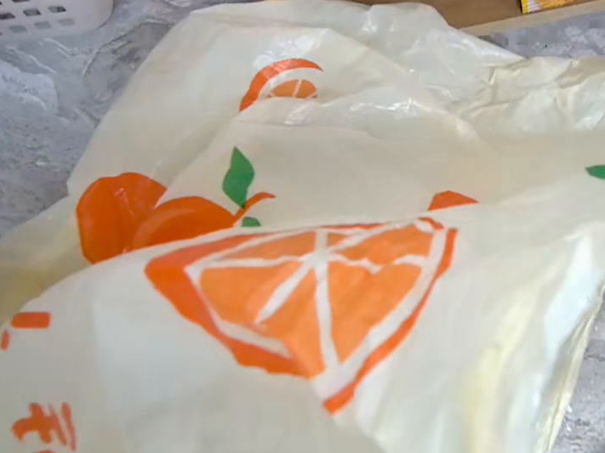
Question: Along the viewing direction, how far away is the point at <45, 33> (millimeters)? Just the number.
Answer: 330

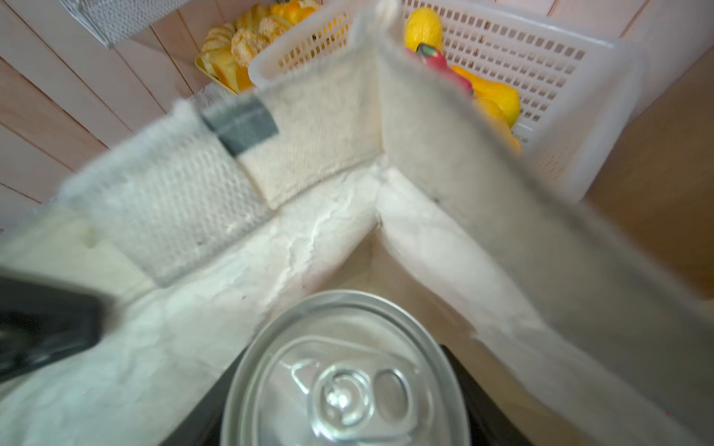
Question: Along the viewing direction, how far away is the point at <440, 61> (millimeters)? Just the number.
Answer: 260

